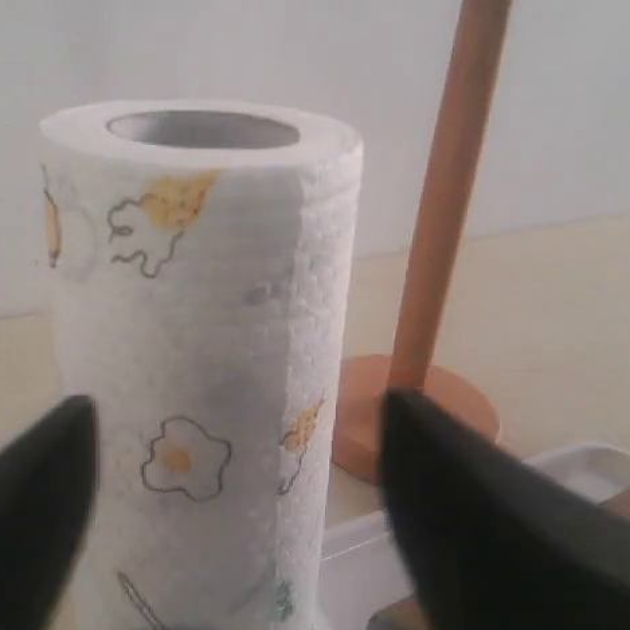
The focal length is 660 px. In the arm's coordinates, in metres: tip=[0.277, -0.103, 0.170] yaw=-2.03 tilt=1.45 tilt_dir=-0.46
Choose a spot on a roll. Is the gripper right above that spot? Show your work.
Roll: at (203, 267)
Where the gripper would land: below the image
Offset right in the image ~ -0.011 m
Offset up in the image ~ 0.037 m
Image right, in the arm's axes = (cos(yaw), sin(yaw)) = (cos(-2.03), sin(-2.03)) = (-0.443, -0.896)
Image up, in the arm's axes = (-sin(yaw), cos(yaw)) = (0.896, -0.443)
Move = offset right * image right + offset up * image up = -0.011 * (-0.443, -0.896) + 0.037 * (0.896, -0.443) = (0.038, -0.007) m
New position = tip + move = (0.277, -0.103) + (0.038, -0.007) = (0.315, -0.110) m
Length of the move = sqrt(0.038**2 + (-0.007)**2) = 0.039 m
Lined up (within 0.02 m)? 0.039 >= 0.02, so no
